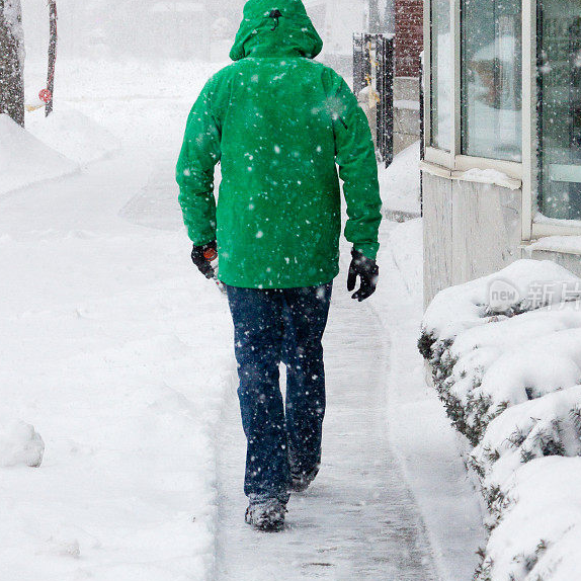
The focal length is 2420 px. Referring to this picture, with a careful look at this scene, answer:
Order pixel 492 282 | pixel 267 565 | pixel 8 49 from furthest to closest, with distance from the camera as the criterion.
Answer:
pixel 8 49 > pixel 492 282 > pixel 267 565

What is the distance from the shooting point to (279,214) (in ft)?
28.4

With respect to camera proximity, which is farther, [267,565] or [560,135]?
[560,135]

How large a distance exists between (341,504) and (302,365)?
2.14 ft

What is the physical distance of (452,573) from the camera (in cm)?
819

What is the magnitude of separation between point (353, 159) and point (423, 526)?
145cm

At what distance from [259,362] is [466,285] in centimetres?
182

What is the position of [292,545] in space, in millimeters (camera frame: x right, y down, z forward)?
(6, 924, 8780)

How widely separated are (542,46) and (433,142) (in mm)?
3174

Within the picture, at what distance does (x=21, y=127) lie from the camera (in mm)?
42105

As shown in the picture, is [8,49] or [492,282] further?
[8,49]

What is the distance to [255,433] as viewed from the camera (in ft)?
29.8

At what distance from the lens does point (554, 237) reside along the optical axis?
34.7ft

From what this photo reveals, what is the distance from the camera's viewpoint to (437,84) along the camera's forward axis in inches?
544

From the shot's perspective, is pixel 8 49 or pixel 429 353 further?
pixel 8 49

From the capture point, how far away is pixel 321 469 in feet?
34.6

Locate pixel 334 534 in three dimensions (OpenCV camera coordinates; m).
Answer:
(0.16, 0.91, 8.97)

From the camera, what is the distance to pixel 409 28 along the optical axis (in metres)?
34.7

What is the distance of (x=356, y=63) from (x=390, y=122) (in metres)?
5.01

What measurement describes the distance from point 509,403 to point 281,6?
193 centimetres

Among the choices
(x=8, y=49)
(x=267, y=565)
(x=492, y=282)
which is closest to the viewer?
(x=267, y=565)

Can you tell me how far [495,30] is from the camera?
39.6 ft

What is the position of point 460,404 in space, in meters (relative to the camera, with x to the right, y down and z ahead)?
(0.57, 0.38, 8.17)
